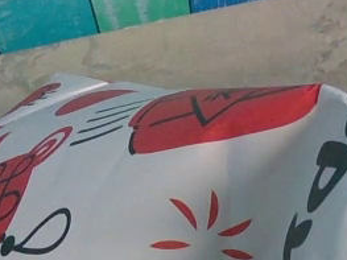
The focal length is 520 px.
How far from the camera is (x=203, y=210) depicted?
0.13 meters

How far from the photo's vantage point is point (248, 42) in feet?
1.59

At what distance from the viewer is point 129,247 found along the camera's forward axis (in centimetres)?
13.4

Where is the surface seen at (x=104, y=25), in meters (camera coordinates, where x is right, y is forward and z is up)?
(-0.066, 0.533, 0.104)

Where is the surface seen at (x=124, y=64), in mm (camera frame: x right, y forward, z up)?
(-43, 483, 60)

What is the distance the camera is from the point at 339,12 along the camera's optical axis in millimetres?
499

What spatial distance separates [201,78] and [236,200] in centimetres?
33.8

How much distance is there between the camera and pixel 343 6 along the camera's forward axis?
0.50 m

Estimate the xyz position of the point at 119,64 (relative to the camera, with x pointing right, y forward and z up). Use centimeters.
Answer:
(-4.7, 48.4, 6.0)

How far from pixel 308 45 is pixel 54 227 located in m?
0.38

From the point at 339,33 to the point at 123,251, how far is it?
403mm

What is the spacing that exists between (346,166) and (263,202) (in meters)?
0.03

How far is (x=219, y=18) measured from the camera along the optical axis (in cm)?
51.3

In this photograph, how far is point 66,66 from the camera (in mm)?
490

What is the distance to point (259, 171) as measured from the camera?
12.8 cm

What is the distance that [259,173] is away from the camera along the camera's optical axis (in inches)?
5.02

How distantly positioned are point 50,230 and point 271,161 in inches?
2.49

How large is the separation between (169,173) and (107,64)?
354mm
